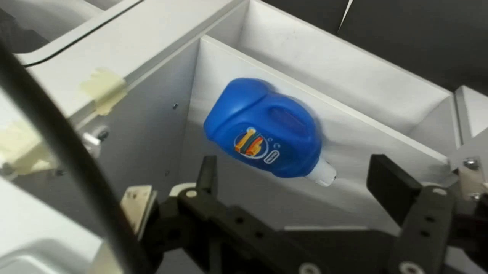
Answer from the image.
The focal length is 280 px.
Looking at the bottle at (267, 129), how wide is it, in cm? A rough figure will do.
7 centimeters
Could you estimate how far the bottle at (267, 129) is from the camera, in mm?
228 millimeters
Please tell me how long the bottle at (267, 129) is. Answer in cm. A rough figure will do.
13 centimeters
